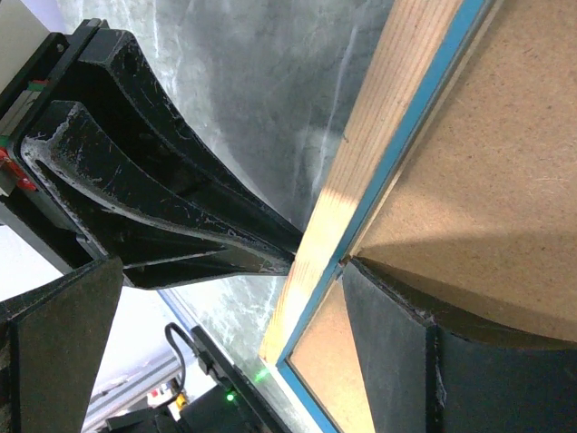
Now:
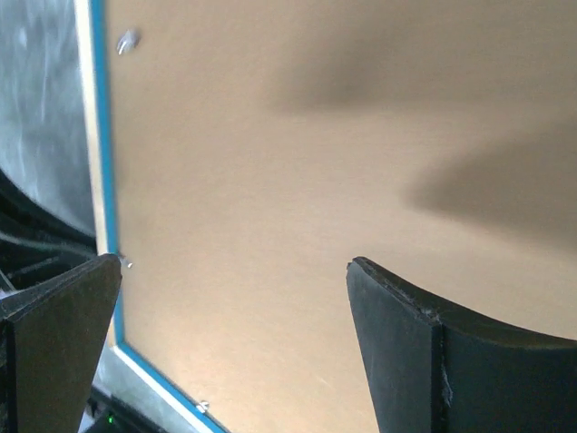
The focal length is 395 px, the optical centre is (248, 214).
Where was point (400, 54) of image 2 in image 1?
out of view
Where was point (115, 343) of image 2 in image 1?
[277, 360]
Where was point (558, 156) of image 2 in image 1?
out of view
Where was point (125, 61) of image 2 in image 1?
out of view
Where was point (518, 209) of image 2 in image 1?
out of view
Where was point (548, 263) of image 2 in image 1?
out of view
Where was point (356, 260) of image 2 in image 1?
moved
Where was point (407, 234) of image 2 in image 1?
out of view
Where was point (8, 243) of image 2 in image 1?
[129, 222]
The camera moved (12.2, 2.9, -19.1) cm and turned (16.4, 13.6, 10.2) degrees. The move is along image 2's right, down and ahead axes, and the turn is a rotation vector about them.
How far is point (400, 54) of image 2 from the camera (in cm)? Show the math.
In image 1: out of view, so can't triangulate
Depth by eye ≈ 15.0 cm
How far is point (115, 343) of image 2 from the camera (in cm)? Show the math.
In image 1: (277, 360)
Lens distortion: small
Corrected for the turn = (277, 360) rotated by (-16.4, -13.6, -10.2) degrees = (221, 508)
Shift in y = 508 − 343 = 165 px
Pixels from centre = 508 − 214 = 294 px
Depth = (focal length × move down − pixels from centre × move ahead) / shift = (395 × 2.9 − 294 × (-19.1)) / 165 = (1145.5 − (-5615.4)) / 165 = 6760.9 / 165 = 41.0 cm
